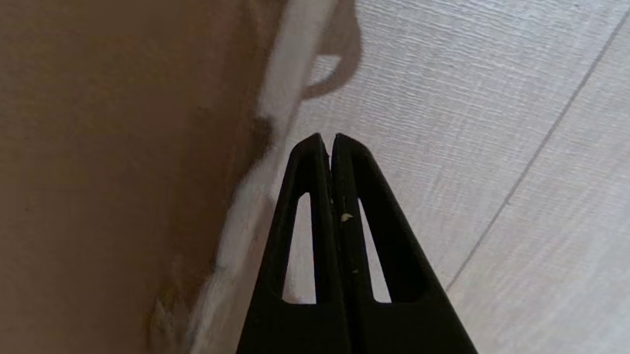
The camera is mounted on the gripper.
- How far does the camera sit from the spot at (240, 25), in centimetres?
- Its depth is about 19.8 centimetres.
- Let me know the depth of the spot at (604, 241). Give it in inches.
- Close to 10.7 inches.
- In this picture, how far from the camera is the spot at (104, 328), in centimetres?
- The camera is 30.8 centimetres from the spot at (104, 328).
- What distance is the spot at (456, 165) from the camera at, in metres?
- 0.242 metres from the camera.
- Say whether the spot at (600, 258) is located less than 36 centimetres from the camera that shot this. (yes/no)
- Yes
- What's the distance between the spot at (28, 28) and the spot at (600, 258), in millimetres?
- Estimated: 304 millimetres.
